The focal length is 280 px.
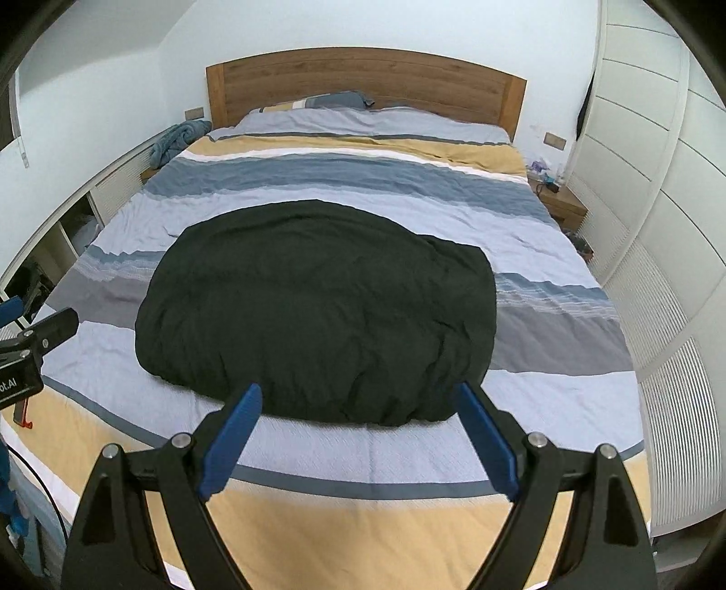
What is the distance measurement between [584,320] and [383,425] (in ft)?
1.705

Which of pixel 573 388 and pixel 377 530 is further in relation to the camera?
pixel 573 388

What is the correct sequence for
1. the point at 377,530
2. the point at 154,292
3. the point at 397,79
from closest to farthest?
the point at 377,530, the point at 154,292, the point at 397,79

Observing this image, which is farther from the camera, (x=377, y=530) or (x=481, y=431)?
(x=377, y=530)

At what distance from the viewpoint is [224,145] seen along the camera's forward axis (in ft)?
3.561

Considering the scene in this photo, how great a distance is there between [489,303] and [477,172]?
86.1cm

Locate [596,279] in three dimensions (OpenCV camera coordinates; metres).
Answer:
(1.279, -0.133, 1.091)

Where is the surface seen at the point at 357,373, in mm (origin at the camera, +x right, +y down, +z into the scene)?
(-1, 77, 303)

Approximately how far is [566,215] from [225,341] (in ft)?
5.420

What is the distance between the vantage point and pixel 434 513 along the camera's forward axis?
0.902ft

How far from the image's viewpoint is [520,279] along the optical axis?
1.820ft

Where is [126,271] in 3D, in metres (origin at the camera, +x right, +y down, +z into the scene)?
(-0.600, -0.085, 0.534)

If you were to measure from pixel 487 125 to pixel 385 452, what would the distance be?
4.788 feet

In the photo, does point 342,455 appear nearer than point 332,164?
Yes

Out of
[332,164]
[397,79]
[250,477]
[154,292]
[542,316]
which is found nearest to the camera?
[250,477]

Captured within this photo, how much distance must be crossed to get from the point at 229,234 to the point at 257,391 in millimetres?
386

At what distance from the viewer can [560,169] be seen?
4.227 feet

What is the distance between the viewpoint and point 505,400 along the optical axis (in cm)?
37.6

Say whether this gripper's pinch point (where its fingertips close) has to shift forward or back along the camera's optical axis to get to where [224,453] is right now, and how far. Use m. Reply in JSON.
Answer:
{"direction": "back", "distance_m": 0.056}

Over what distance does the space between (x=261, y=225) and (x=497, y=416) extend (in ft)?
1.380

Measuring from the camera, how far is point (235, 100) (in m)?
1.223

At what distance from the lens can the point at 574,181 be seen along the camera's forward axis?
1.216 meters

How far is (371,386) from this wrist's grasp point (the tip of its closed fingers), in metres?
0.182

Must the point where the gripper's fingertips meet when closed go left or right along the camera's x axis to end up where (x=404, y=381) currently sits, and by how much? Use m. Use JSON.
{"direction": "right", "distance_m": 0.050}

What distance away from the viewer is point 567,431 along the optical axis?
1.085 ft

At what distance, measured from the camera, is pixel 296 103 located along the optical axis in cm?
119.2

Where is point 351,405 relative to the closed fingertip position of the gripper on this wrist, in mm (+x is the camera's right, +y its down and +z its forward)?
(-10, 81, 179)
